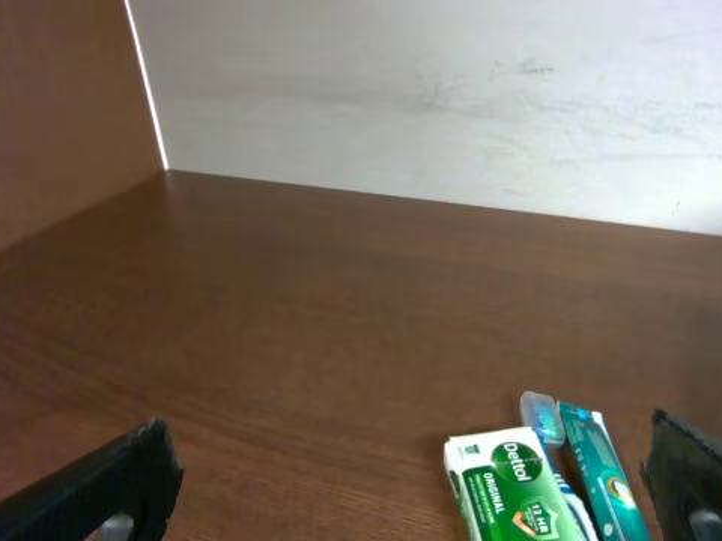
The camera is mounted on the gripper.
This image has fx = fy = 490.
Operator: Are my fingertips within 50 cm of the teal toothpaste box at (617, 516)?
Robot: Yes.
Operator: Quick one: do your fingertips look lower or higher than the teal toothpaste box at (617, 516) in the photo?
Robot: Higher.
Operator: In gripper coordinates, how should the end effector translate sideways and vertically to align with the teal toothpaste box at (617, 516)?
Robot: Right: 10.2 cm / down: 14.8 cm.
